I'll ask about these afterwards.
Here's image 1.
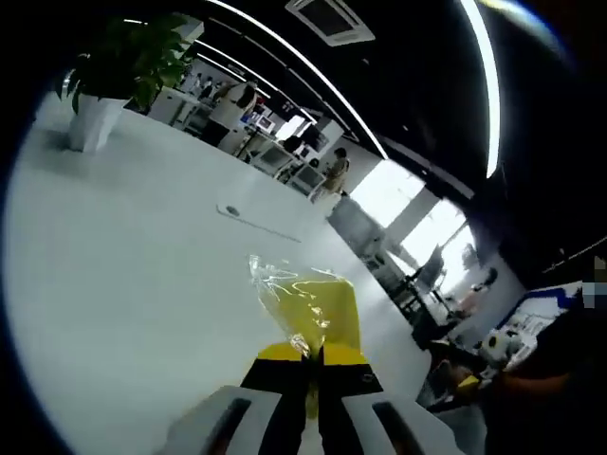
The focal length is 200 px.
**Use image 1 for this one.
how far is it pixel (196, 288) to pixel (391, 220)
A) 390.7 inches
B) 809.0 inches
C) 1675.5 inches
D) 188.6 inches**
D)

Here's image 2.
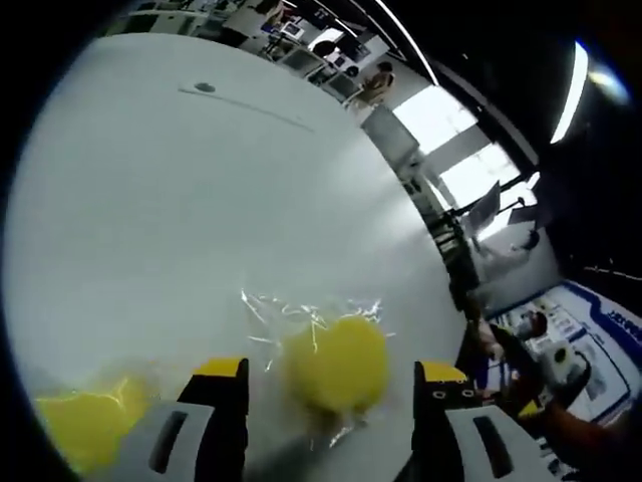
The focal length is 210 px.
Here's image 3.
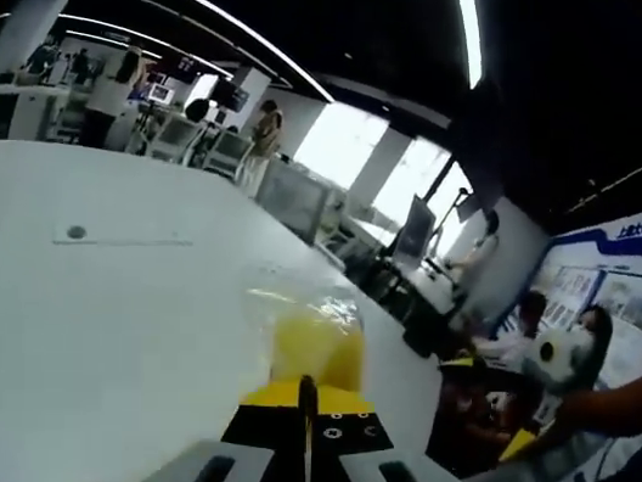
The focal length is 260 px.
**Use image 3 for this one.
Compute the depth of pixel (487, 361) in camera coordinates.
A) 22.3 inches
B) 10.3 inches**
B)

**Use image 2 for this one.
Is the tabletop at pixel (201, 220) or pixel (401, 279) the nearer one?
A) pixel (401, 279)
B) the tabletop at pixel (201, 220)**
B)

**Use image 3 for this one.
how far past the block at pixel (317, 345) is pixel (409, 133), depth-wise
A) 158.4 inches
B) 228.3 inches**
A)

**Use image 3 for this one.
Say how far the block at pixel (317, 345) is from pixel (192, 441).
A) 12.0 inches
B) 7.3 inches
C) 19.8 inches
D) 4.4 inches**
B)

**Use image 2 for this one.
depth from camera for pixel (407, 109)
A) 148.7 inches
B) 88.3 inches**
A)

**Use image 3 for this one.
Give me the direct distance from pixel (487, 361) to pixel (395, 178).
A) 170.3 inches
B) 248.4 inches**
A)

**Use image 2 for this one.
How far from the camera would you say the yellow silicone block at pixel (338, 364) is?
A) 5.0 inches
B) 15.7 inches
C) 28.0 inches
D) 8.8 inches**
A)

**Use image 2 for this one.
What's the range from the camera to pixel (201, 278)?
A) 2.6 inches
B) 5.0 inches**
B)

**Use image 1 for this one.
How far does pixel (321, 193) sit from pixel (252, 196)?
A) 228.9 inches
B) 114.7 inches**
B)

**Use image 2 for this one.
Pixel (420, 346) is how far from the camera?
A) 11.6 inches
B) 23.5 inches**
A)

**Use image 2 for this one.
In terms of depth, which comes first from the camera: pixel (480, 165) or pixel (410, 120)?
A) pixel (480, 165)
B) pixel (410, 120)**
A)

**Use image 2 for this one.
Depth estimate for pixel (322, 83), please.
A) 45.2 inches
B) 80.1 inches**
B)

